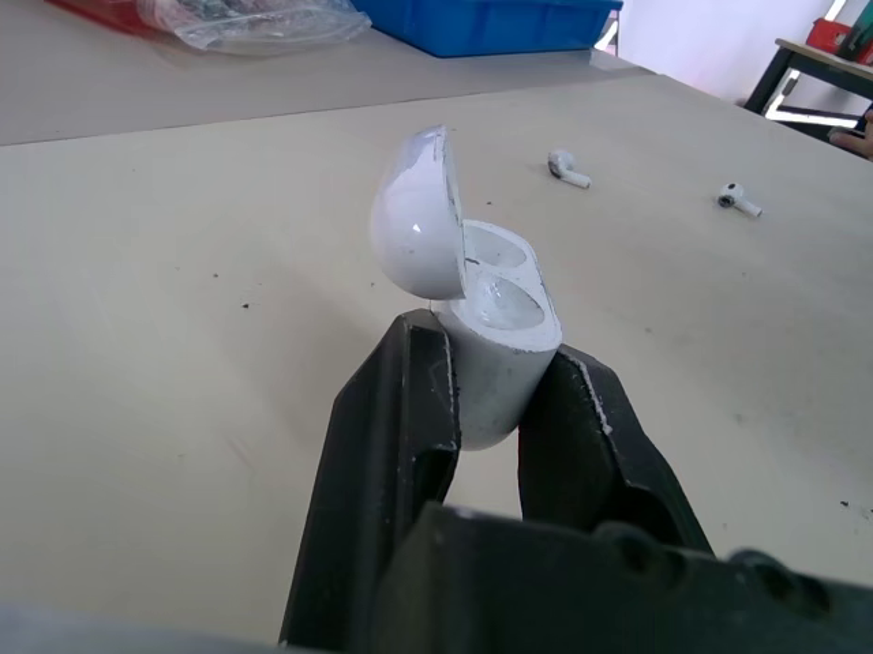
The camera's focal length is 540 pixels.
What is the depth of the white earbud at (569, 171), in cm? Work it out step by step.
Physical size ~ 3.1 cm
Opposite edges: (550, 153), (586, 188)
Size in the image = sqrt((586 - 550)**2 + (188 - 153)**2) = 50 px
Depth = focal length * physical size / size in the image = 540 * 3.1 / 50 = 33.5 cm
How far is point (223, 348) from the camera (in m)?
0.166
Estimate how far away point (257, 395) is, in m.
0.152
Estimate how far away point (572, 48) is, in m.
0.644
